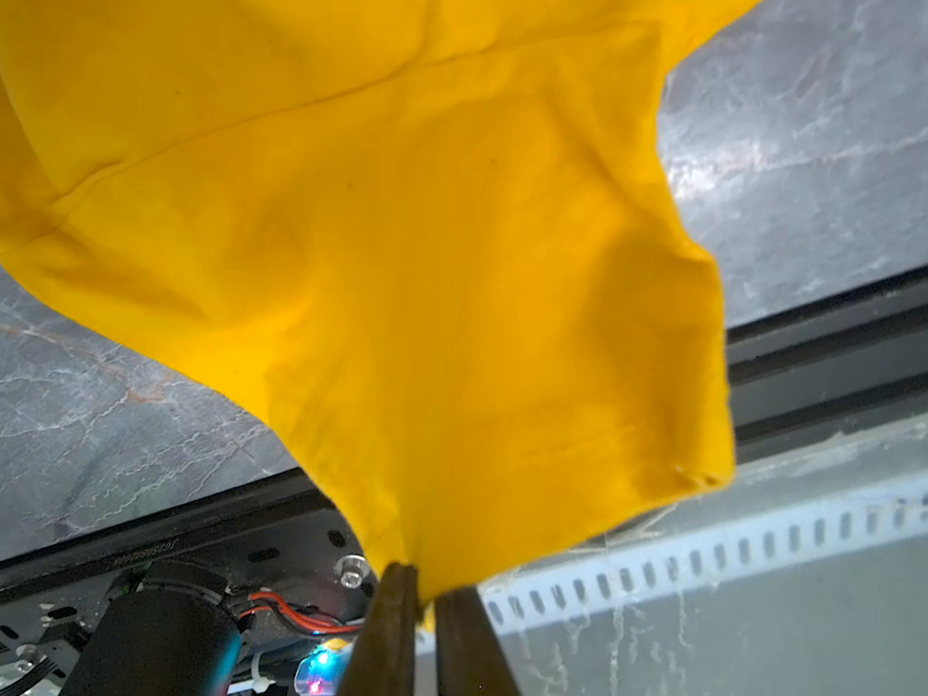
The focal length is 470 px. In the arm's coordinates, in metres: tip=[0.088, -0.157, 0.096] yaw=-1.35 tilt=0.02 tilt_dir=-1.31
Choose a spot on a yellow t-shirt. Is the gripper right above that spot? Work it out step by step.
Yellow t-shirt: pixel (280, 119)
Spot straight below the gripper: (420, 337)
Offset right in the picture ≈ -0.040 m
Offset up in the picture ≈ 0.073 m
Picture right, in the arm's axes = (cos(yaw), sin(yaw)) = (cos(-1.35), sin(-1.35)) = (0.219, -0.976)
Picture up, in the arm's axes = (-sin(yaw), cos(yaw)) = (0.976, 0.219)
Move = offset right × picture right + offset up × picture up = -0.040 × (0.219, -0.976) + 0.073 × (0.976, 0.219) = (0.062, 0.055) m
Target = tip + move = (0.088, -0.157) + (0.062, 0.055) = (0.150, -0.102) m
Length of the move = √(0.062² + 0.055²) = 0.083 m
Lined up (within 0.02 m)? 0.083 ≥ 0.02, so no
